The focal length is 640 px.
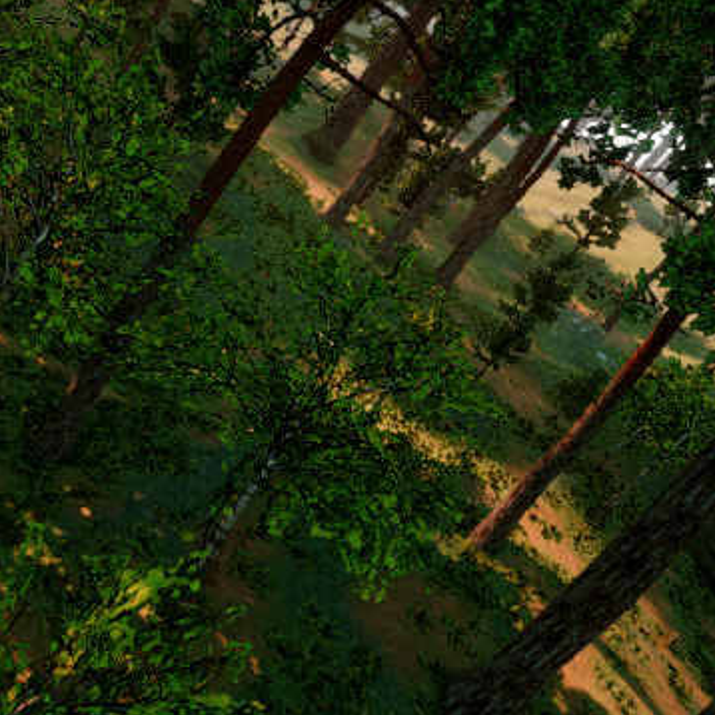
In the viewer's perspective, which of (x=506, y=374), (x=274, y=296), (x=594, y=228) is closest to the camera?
(x=274, y=296)

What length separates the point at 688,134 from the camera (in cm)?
1648

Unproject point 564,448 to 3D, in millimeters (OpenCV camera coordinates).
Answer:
(5395, 2285, 17334)

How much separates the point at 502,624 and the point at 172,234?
12.1m

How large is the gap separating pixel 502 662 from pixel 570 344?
3095 cm

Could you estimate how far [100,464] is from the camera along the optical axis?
14.8 m

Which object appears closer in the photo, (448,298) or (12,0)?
(12,0)

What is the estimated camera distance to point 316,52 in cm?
1163

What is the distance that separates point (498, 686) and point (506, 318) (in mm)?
30289

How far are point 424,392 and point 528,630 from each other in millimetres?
5015

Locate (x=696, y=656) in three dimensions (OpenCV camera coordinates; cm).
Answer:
(1085, 946, 2205)

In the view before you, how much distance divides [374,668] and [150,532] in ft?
17.5

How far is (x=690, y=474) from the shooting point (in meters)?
11.0

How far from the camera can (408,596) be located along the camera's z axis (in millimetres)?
15619

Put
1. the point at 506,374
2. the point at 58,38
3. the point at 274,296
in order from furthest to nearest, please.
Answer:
the point at 506,374
the point at 274,296
the point at 58,38

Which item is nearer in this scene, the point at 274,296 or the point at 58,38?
the point at 58,38

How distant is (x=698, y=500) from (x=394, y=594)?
23.8 ft

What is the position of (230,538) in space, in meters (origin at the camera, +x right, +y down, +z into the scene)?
(-2.89, 3.98, 14.73)

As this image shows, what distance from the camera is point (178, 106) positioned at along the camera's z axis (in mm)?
22492

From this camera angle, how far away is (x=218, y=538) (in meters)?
12.6

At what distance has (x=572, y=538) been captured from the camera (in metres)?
22.5

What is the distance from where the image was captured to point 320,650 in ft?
43.9

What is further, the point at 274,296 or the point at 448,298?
the point at 448,298
